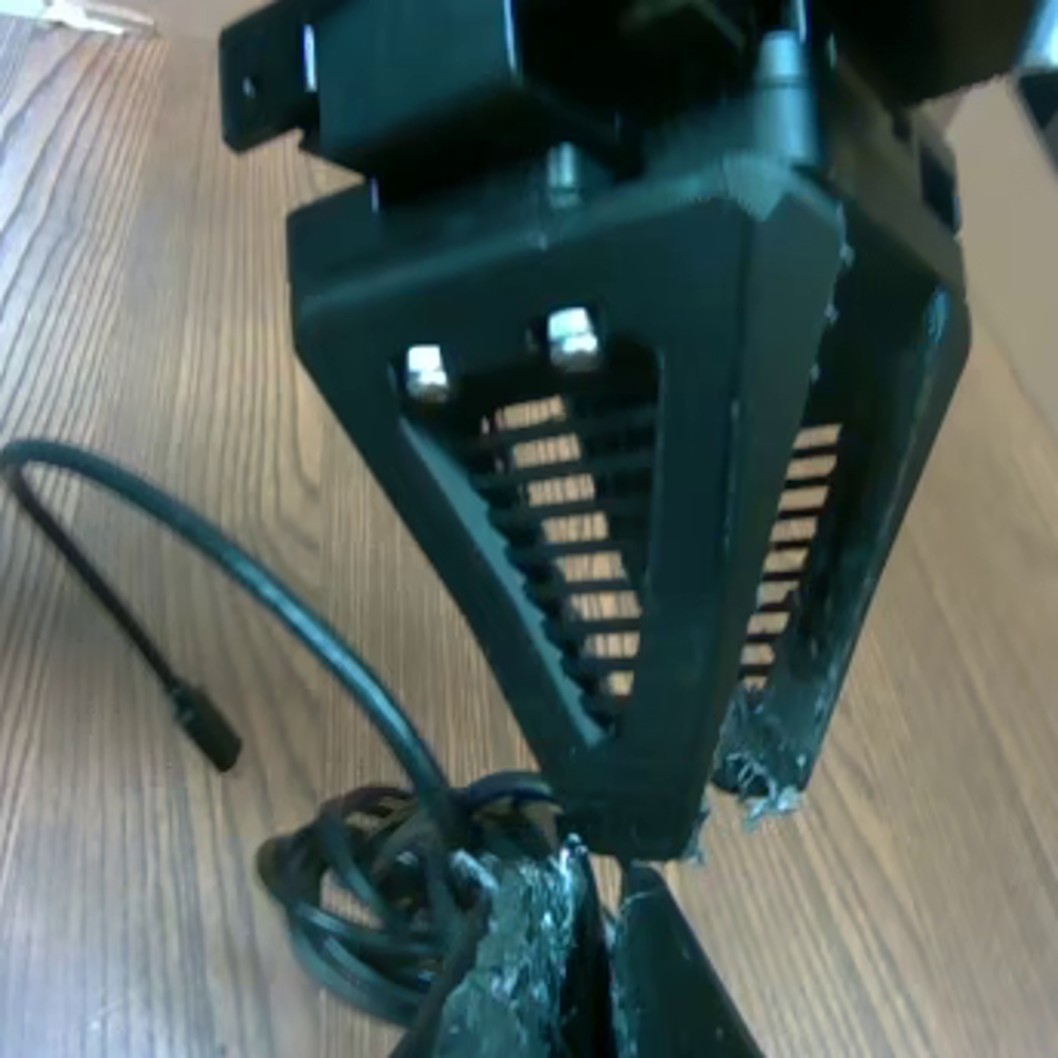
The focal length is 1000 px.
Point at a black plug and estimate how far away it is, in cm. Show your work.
Location: (201, 721)
Opposite edges: (174, 687), (235, 760)
Size in pixels = sqrt((235 - 174)**2 + (760 - 687)**2) = 95 px
Actual size ~ 4.6 cm
Depth = focal length * actual size / size in pixels = 1000 * 4.6 / 95 = 48.4 cm
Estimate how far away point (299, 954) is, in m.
0.407
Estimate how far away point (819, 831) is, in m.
0.506
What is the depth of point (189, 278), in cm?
62.8
